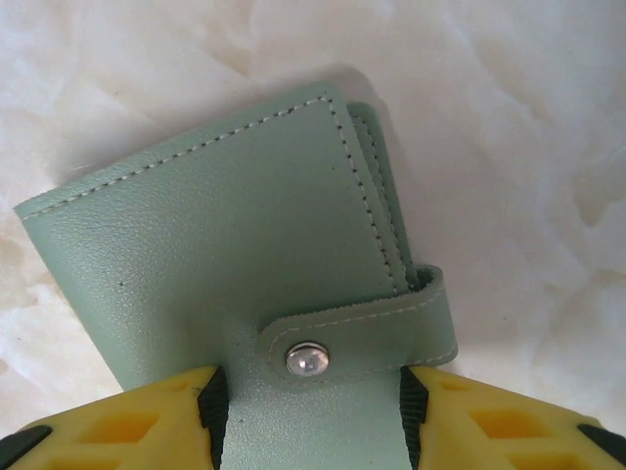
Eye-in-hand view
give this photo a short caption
green wallet on a marbled surface

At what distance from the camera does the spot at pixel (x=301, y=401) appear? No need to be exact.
approximately 9 cm

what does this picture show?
a green wallet with a snap strap lies on a pale marbled surface, with two yellow and black gripper fingers at the bottom of the view.

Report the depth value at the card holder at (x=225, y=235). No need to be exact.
approximately 8 cm

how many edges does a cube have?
twelve edges

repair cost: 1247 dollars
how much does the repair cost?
the repair costs 1247 dollars.

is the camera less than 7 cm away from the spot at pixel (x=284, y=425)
no

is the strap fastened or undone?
the strap is fastened with its snap.

